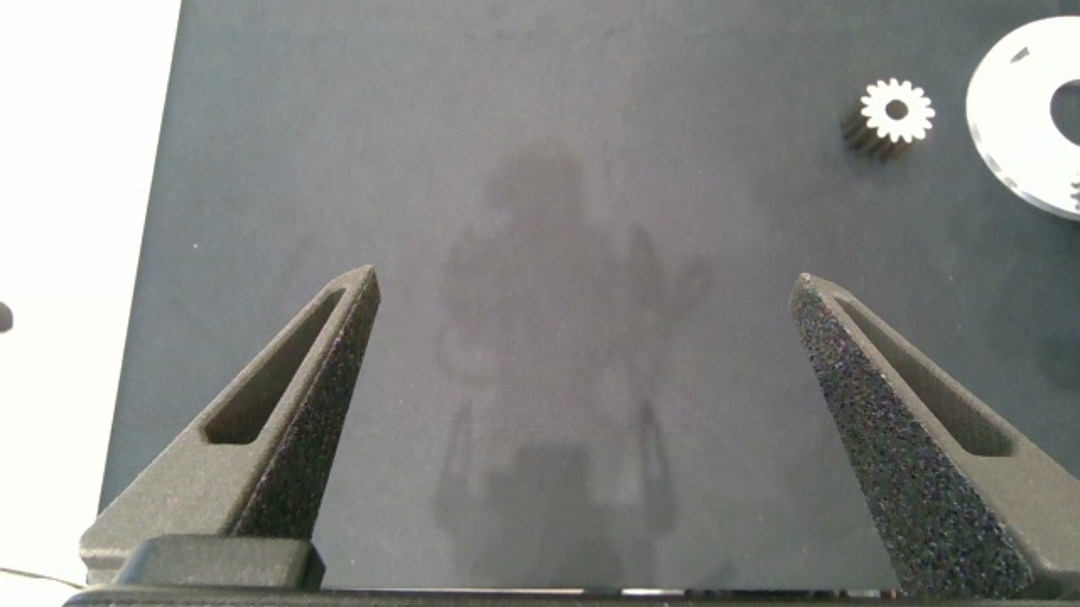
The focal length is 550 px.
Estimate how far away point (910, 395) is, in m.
0.086
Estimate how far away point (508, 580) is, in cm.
29.5
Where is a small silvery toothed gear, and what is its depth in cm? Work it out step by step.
Position in the image: (886, 123)
Endpoints: (860, 100), (919, 140)
Apparent size = √((919 - 860)² + (140 - 100)²) = 71 px
True size ≈ 4.2 cm
Distance = focal length × true size / apparent size = 550 × 4.2 / 71 = 32.5 cm
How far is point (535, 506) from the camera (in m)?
0.303
